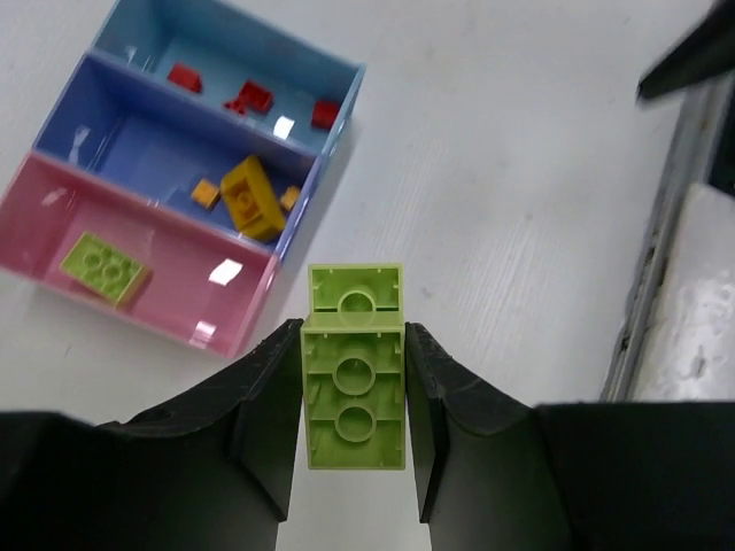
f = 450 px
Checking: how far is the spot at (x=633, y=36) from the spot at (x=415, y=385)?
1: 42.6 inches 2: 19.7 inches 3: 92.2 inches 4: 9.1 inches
2: 19.7 inches
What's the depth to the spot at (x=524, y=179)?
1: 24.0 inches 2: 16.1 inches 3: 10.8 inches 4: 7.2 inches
2: 16.1 inches
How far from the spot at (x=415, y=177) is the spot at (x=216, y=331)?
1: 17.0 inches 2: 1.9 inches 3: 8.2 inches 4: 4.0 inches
3: 8.2 inches
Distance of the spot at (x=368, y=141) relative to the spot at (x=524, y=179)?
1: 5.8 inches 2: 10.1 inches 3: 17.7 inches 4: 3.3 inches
1: 5.8 inches
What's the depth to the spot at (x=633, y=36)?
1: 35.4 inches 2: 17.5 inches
2: 17.5 inches
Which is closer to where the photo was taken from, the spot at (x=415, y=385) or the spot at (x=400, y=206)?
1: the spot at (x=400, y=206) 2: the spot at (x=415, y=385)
2: the spot at (x=415, y=385)
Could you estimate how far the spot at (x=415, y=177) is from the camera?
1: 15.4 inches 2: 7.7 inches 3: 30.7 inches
1: 15.4 inches
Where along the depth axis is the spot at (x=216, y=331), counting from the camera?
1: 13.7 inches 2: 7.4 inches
1: 13.7 inches
